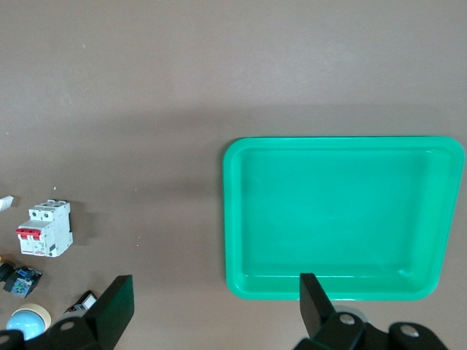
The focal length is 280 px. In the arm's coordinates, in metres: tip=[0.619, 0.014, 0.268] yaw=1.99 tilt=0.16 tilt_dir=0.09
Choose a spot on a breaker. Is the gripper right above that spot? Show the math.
Breaker: pixel (44, 236)
Spot straight below the gripper: (234, 172)
Gap right in the picture ≈ -0.270 m
Gap up in the picture ≈ -0.085 m
Picture right, in the arm's axes = (cos(yaw), sin(yaw)) = (cos(1.99), sin(1.99)) = (-0.407, 0.913)
Picture up, in the arm's axes = (-sin(yaw), cos(yaw)) = (-0.913, -0.407)
Move = gap right × picture right + gap up × picture up = -0.270 × (-0.407, 0.913) + (-0.085) × (-0.913, -0.407) = (0.187, -0.212) m
Goal = tip + move = (0.619, 0.014) + (0.187, -0.212) = (0.806, -0.198) m
Distance to move = √(0.187² + (-0.212)²) = 0.283 m
Lined up (within 0.02 m)? 0.283 ≥ 0.02, so no
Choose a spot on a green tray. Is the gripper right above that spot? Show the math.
Green tray: pixel (354, 211)
Spot straight below the gripper: (234, 172)
Gap right in the picture ≈ 0.185 m
Gap up in the picture ≈ -0.069 m
Picture right, in the arm's axes = (cos(yaw), sin(yaw)) = (cos(1.99), sin(1.99)) = (-0.407, 0.913)
Picture up, in the arm's axes = (-sin(yaw), cos(yaw)) = (-0.913, -0.407)
Move = gap right × picture right + gap up × picture up = 0.185 × (-0.407, 0.913) + (-0.069) × (-0.913, -0.407) = (-0.012, 0.197) m
Goal = tip + move = (0.619, 0.014) + (-0.012, 0.197) = (0.607, 0.211) m
Distance to move = √((-0.012)² + 0.197²) = 0.197 m
Lined up (within 0.02 m)? 0.197 ≥ 0.02, so no
